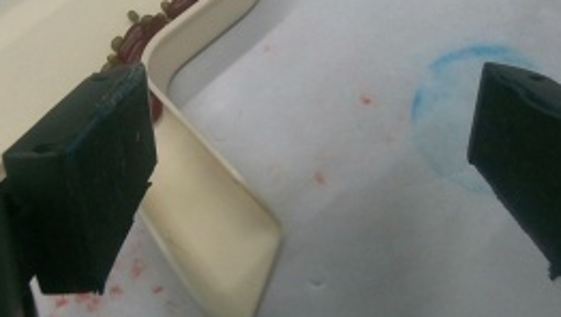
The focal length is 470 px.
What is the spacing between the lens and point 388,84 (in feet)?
0.478

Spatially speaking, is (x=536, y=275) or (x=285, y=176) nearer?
(x=536, y=275)

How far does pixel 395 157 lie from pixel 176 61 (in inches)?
3.23

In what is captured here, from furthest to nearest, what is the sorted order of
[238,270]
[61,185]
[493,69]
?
[238,270], [493,69], [61,185]

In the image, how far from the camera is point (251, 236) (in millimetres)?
136

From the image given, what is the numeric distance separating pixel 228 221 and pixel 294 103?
4.3 cm

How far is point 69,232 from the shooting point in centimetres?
7.6

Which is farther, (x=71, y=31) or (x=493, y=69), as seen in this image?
(x=71, y=31)

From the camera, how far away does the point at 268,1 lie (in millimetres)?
172

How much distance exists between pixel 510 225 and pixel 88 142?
0.337 ft

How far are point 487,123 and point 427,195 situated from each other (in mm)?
34

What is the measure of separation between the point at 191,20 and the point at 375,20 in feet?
0.206

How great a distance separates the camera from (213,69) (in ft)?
0.540

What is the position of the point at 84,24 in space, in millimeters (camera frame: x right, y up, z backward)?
(-81, 56, -190)

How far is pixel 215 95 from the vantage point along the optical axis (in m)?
0.159

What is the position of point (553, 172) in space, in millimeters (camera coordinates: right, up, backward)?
(49, -2, -82)

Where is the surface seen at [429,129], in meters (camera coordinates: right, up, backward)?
(0.044, 0.009, -0.136)

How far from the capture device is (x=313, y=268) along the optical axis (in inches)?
5.03

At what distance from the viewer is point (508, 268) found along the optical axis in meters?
0.116

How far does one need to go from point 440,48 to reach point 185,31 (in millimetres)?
84

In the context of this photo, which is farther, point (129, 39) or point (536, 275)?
point (129, 39)

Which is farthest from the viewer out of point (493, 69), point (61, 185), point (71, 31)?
point (71, 31)

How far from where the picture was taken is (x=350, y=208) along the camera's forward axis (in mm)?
132
